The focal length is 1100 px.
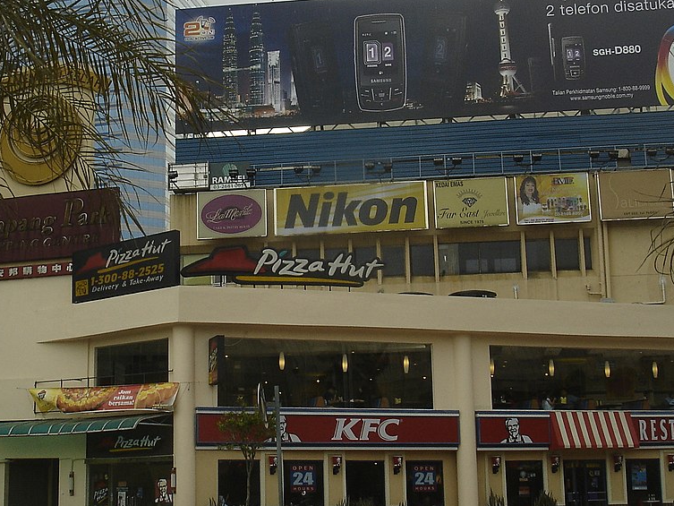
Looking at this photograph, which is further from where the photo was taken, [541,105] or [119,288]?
[541,105]

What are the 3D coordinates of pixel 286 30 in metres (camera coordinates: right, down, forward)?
(-2.41, -10.69, 52.73)

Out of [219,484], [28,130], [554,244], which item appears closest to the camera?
[28,130]

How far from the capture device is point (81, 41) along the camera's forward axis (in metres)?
8.89

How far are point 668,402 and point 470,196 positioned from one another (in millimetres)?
13910

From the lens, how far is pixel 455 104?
169 feet

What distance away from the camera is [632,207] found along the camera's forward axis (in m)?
46.7

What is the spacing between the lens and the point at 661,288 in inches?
1789

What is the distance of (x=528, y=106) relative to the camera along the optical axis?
51235 millimetres

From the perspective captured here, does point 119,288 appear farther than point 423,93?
No

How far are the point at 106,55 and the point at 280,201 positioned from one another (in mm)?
39482

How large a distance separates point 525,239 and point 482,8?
38.6 feet

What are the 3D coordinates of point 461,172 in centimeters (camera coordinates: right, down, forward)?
(582, -378, 5200)

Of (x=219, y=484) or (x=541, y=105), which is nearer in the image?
(x=219, y=484)

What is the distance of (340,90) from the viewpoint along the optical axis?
52278 mm

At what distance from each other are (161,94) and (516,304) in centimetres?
2668

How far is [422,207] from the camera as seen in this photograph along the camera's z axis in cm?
4699

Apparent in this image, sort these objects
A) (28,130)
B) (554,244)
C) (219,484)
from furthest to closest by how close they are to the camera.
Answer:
1. (554,244)
2. (219,484)
3. (28,130)

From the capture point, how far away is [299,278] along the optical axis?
33.9 metres

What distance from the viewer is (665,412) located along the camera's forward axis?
3517cm

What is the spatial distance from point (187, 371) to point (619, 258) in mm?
22726

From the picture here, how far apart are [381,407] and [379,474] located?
1940 millimetres

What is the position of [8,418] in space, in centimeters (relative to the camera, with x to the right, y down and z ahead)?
(-1063, 537, 3521)
